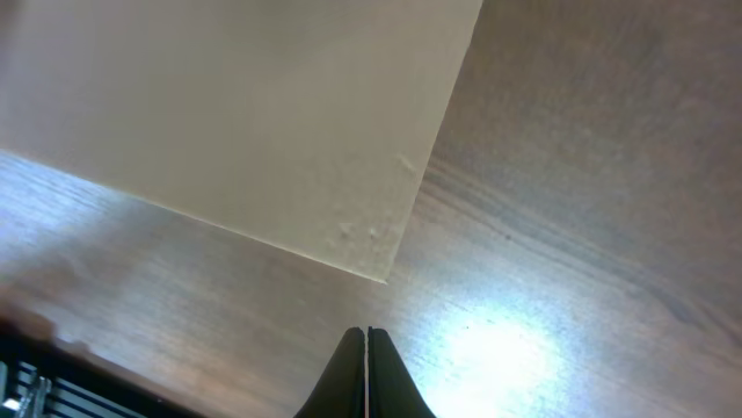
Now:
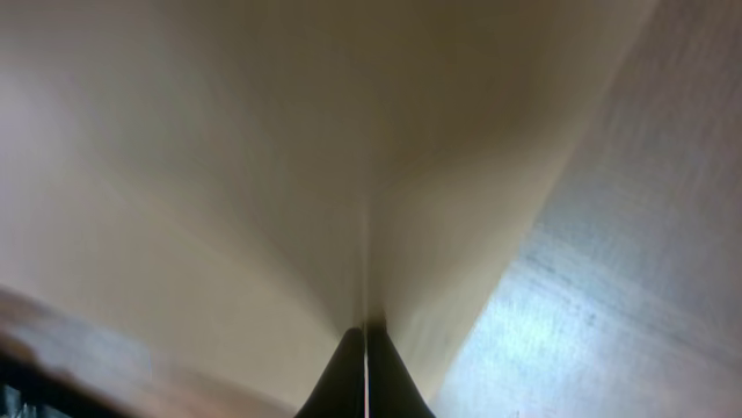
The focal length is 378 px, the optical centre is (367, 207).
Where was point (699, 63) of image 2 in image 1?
[540, 70]
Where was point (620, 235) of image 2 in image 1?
[516, 176]
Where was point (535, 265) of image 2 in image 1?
[467, 201]
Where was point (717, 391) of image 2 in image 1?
[589, 285]
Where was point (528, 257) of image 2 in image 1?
[462, 196]
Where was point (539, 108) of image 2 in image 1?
[460, 96]
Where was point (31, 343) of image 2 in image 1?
[54, 318]
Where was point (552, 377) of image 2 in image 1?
[487, 291]
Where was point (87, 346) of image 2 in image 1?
[110, 315]
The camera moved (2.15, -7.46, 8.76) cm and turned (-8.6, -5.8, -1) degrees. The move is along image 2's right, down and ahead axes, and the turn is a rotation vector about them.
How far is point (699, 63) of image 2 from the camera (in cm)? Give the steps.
In image 1: (540, 70)
Lens distortion: small
Without the rotation = (540, 70) rotated by (8.6, 5.8, 1) degrees = (607, -5)
Disparity in x = 607 - 699 = -92 px
Pixels from centre = 607 - 367 = 240 px
Depth = (focal length * move right - pixels from centre * move ahead) / disparity = (378 * 2.15 - 240 * 8.76) / (-92) = (812.7 - 2102.4) / (-92) = -1289.7 / (-92) = 14.0 cm
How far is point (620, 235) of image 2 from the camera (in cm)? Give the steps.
In image 1: (516, 176)
Lens distortion: small
Without the rotation = (516, 176) rotated by (8.6, 5.8, 1) degrees = (568, 118)
Disparity in y = 118 - 235 = -117 px
Pixels from centre = 118 - 207 = -89 px
Depth = (focal length * move down - pixels from centre * move ahead) / disparity = (378 * (-7.46) - (-89) * 8.76) / (-117) = (-2819.88 - (-779.64)) / (-117) = -2040.24 / (-117) = 17.4 cm
